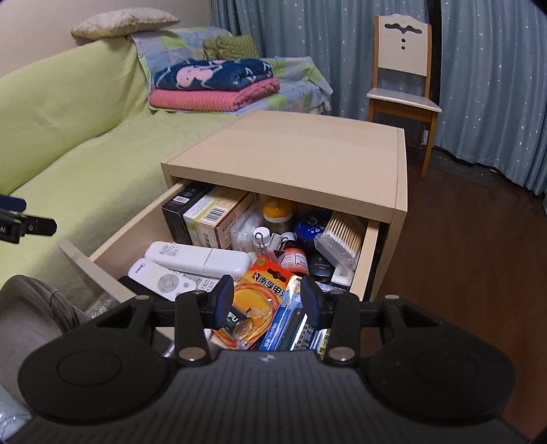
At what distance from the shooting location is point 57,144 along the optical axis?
0.729m

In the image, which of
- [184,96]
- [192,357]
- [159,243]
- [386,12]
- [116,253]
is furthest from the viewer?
[386,12]

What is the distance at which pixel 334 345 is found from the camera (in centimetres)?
5.9

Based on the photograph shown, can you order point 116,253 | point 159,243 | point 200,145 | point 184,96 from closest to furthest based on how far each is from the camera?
1. point 116,253
2. point 159,243
3. point 200,145
4. point 184,96

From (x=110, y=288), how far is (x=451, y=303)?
0.888 meters

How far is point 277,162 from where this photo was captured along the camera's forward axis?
38.4 centimetres

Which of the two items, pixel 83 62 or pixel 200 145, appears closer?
pixel 200 145

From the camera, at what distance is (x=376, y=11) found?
44.51 inches

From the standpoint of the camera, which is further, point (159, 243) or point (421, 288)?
point (421, 288)

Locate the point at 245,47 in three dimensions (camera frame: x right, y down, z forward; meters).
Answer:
(-0.134, -1.010, 1.318)

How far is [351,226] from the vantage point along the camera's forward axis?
0.340m

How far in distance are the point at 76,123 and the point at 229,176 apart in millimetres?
903

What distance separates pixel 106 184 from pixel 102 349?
23.61 inches

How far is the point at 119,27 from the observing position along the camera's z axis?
0.742 meters

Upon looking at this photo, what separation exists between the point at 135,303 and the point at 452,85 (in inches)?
73.78

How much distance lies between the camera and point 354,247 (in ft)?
1.046

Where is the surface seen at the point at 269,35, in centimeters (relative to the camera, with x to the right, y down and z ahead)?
(1.8, -128.0, 151.3)

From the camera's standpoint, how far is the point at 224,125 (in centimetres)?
55.8

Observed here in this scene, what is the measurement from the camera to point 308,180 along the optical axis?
1.099 feet

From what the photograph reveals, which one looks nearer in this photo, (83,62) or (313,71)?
(83,62)

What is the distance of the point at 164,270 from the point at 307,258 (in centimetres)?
21.0

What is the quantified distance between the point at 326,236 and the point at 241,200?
0.532 feet

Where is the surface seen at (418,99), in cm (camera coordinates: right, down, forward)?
(85.0, -63.2, 113.8)
